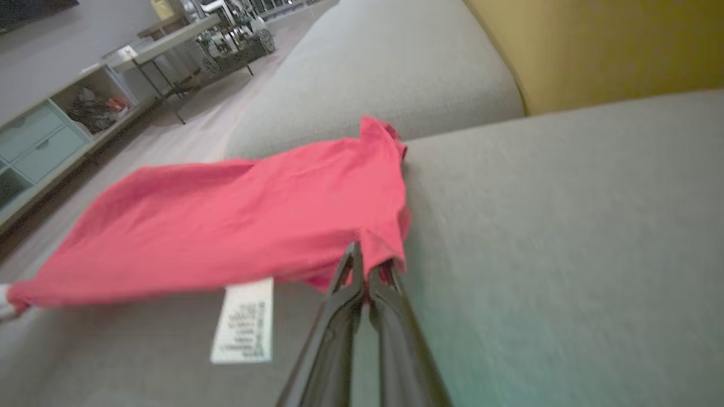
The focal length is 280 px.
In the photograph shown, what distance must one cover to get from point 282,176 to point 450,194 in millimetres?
160

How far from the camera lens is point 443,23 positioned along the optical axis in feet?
1.955

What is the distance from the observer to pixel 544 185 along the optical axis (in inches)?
7.80

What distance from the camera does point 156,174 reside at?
30.5 centimetres

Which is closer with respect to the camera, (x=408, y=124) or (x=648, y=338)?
(x=648, y=338)

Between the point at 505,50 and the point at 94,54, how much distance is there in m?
3.142

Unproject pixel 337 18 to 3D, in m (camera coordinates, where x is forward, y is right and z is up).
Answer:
(0.929, -0.085, 0.703)

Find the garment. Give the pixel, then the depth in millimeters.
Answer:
(238, 220), 243 millimeters

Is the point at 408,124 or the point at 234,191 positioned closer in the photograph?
the point at 234,191

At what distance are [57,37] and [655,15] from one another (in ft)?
10.710

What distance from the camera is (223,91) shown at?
2247mm

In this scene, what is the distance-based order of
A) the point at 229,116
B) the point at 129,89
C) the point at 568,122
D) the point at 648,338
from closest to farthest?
the point at 648,338
the point at 568,122
the point at 229,116
the point at 129,89

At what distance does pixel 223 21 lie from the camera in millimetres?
2371

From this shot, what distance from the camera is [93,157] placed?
2131 millimetres

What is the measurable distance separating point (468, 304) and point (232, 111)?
6.790 ft

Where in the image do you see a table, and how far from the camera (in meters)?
(167,42), 1.739 meters

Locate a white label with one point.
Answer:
[242,319]

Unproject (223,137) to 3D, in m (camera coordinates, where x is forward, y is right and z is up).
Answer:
(1.553, -0.780, 0.495)

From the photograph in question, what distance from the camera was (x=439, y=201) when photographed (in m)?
0.215

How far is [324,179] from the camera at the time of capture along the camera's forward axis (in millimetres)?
254
